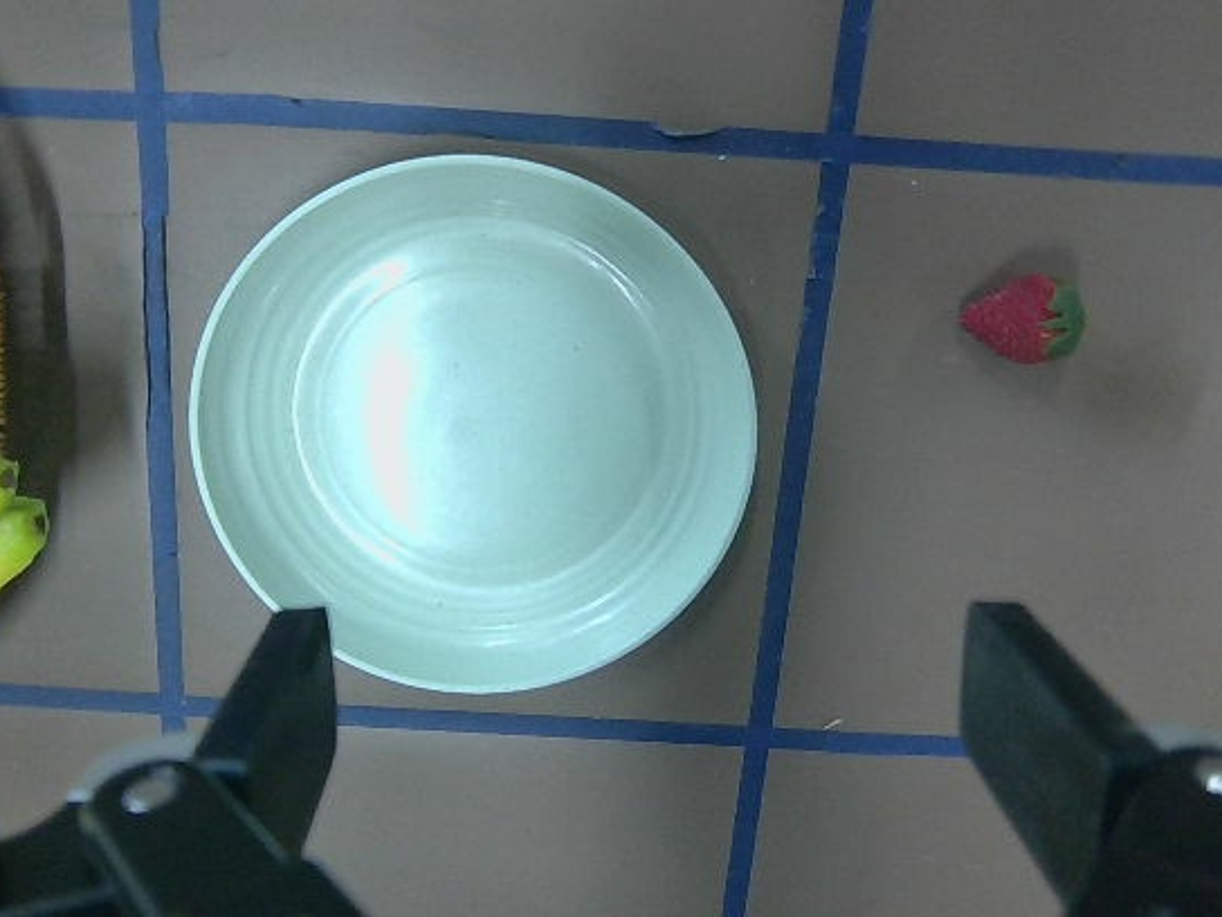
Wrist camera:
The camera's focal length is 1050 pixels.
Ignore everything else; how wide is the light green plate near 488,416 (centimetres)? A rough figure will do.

20

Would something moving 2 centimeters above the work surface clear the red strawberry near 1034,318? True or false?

False

